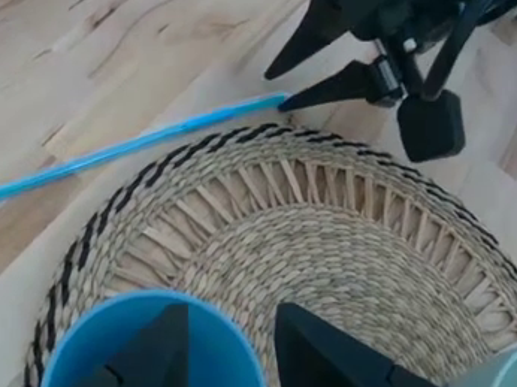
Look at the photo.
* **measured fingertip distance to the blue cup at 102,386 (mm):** 48
